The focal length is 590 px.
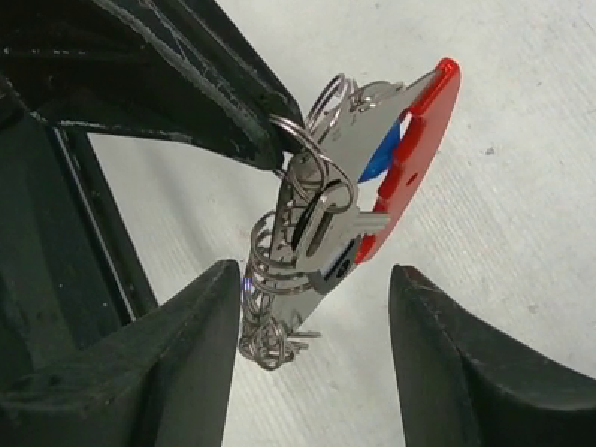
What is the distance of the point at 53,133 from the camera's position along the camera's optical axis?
0.42 meters

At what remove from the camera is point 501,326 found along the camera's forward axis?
0.32 metres

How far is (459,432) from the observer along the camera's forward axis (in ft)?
0.24

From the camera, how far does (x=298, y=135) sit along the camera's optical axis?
0.13 m

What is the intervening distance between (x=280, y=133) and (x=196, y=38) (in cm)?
2.7

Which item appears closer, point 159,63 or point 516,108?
point 159,63

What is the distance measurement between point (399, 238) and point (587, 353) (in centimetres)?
11.9

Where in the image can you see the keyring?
(366, 184)

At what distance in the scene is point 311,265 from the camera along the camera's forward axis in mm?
155

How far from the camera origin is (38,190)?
0.41 metres

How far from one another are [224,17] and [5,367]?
335mm

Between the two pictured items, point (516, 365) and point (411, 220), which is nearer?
point (516, 365)

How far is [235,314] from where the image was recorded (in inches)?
5.67

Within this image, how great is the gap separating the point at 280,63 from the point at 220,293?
292 mm

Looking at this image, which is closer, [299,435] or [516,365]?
[516,365]

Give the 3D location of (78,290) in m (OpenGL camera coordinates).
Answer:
(-0.141, -0.043, -0.387)

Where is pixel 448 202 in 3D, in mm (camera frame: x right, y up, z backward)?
(89, 13, -344)

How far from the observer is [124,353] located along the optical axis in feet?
0.29
